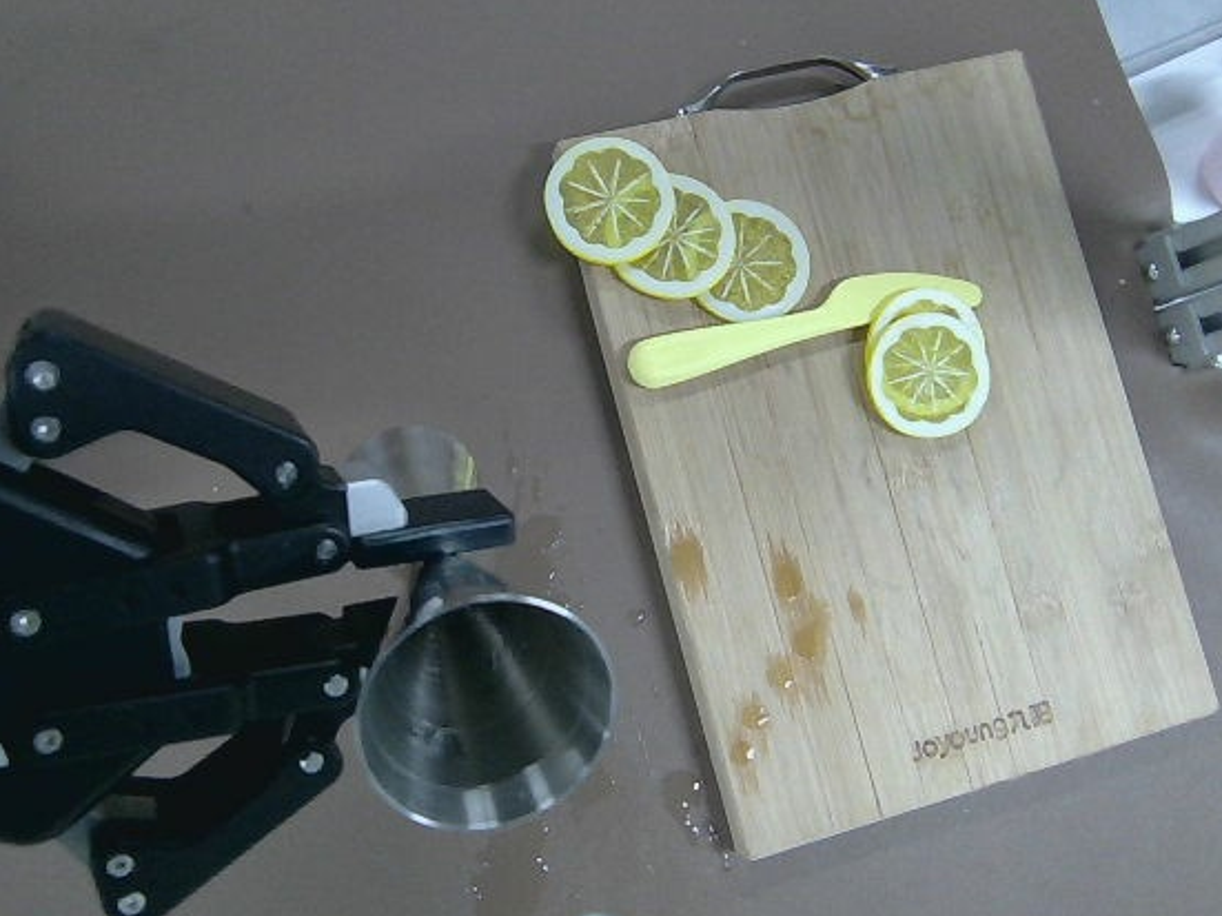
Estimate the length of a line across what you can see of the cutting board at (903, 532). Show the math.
Actual size ~ 32.2 cm
Endpoints: (776, 108), (979, 786)
Size in pixels = sqrt((979 - 776)**2 + (786 - 108)**2) = 708 px
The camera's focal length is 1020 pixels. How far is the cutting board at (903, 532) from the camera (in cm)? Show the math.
Depth = focal length * actual size / size in pixels = 1020 * 32.2 / 708 = 46.4 cm
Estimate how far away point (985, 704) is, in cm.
46.0
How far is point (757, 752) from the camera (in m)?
0.446
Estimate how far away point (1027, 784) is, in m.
0.477
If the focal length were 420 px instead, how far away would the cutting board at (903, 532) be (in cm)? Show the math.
Depth = focal length * actual size / size in pixels = 420 * 32.2 / 708 = 19.1 cm
